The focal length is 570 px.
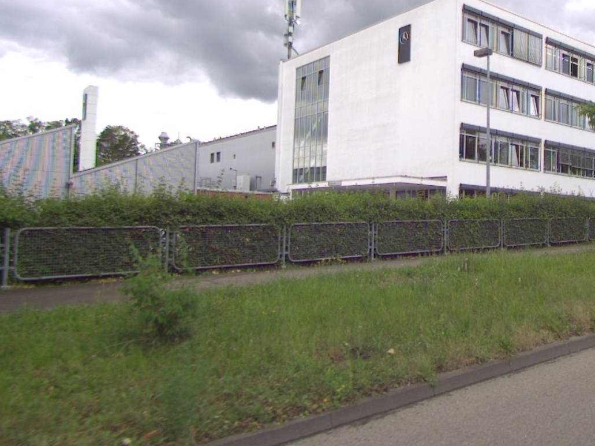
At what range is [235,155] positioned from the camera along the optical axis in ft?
201

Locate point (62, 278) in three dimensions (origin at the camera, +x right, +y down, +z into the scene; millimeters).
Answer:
(-3776, 852, 9933)

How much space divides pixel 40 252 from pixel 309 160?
39832 mm

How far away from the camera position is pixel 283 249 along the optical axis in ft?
39.9

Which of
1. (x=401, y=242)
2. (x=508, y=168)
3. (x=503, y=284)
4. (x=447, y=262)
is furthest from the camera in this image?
(x=508, y=168)

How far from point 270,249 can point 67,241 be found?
3810mm

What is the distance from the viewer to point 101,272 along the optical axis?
10135 mm

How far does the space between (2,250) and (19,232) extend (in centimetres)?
47

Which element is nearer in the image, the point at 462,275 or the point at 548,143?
the point at 462,275

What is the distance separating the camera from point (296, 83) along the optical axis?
51.3 meters

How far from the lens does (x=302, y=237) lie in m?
12.4

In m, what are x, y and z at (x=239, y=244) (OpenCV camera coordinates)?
(-1.14, 0.41, 11.85)

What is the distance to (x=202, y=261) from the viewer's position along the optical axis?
1124 cm

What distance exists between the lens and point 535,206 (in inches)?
679

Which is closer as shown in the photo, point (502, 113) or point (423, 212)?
point (423, 212)

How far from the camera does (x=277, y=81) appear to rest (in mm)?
53725

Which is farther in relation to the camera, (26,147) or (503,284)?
(26,147)

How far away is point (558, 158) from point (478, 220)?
114 feet

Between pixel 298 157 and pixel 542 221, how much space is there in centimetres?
3434

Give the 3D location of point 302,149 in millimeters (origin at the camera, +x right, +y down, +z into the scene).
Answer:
(544, -6405, 51761)

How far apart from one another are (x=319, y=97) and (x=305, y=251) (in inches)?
1767

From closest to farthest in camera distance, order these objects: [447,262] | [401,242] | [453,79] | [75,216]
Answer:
[447,262], [75,216], [401,242], [453,79]

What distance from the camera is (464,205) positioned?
1543cm
